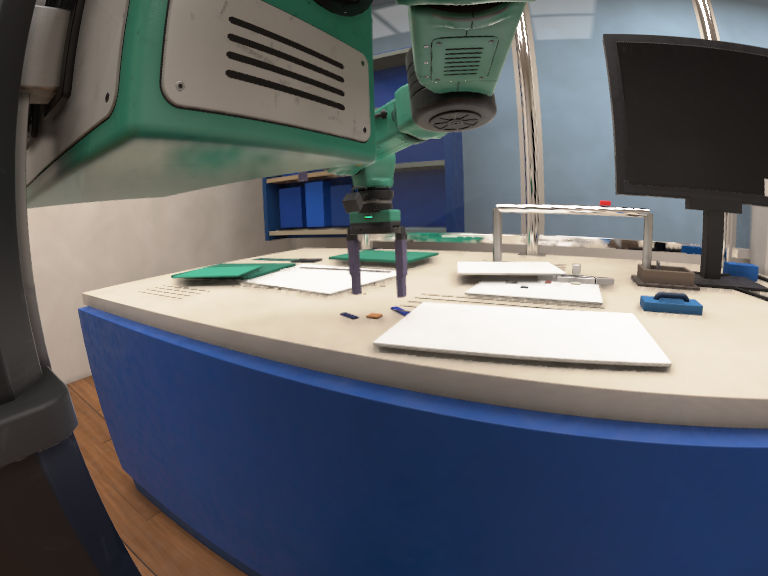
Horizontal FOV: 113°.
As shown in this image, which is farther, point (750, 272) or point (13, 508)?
point (750, 272)

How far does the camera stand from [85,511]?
0.109 metres

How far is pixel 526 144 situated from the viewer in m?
1.446

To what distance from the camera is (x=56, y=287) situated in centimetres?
185.8

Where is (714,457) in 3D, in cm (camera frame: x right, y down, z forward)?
(35.2, 18.0, 28.3)

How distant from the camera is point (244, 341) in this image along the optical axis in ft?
2.075

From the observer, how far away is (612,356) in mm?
426

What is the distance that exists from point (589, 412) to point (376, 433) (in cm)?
26.6

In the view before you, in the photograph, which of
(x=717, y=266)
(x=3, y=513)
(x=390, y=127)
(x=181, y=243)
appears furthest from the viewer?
(x=181, y=243)

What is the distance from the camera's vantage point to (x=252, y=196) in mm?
3366

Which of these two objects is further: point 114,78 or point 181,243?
point 181,243

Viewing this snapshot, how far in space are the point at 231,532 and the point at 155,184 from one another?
0.882 metres

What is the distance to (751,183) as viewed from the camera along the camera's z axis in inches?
29.10

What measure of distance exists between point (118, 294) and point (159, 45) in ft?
3.811

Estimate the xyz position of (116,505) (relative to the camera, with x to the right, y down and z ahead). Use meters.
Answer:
(-0.955, 0.777, 1.014)

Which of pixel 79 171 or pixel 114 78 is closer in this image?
pixel 114 78

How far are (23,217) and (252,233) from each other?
3.485 m

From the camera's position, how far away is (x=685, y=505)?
0.992ft

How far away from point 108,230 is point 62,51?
8.853 ft

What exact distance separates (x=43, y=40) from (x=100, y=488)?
1612 mm

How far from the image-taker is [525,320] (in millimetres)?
600

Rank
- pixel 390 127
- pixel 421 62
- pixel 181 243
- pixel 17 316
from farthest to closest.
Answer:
pixel 181 243 → pixel 390 127 → pixel 421 62 → pixel 17 316

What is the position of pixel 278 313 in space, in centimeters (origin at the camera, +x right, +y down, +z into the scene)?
(-20.7, 5.0, 74.6)
